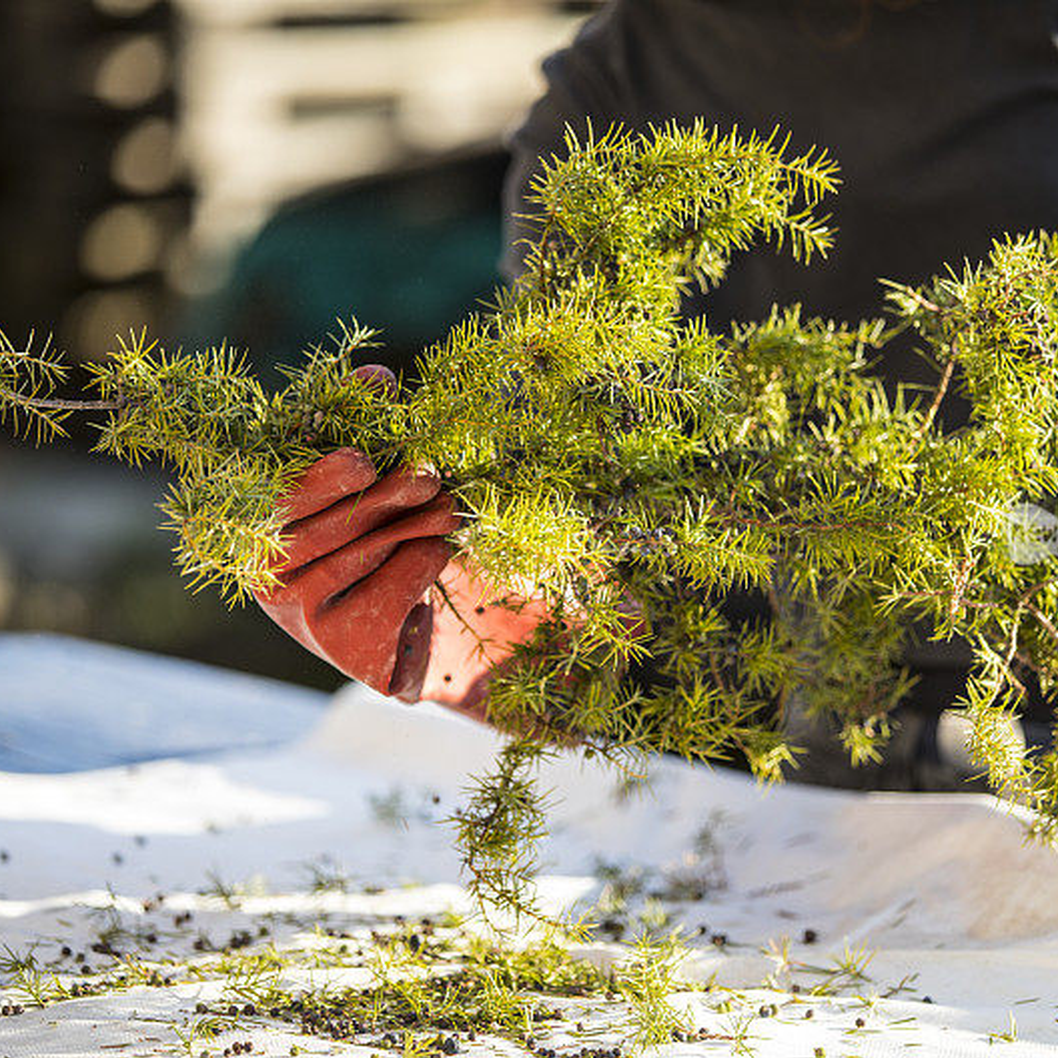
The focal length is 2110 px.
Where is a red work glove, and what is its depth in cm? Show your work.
Pixel: (391, 582)
Edge pixels: (303, 473), (483, 710)
Size in pixels = √((483 − 303)² + (710 − 473)²) = 298 px
Physical size ≈ 15.7 cm
Depth = focal length × physical size ÷ size in pixels = 2110 × 15.7 ÷ 298 = 111.2 cm
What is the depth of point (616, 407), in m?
1.083
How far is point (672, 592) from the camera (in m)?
1.140
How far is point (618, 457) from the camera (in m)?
1.083
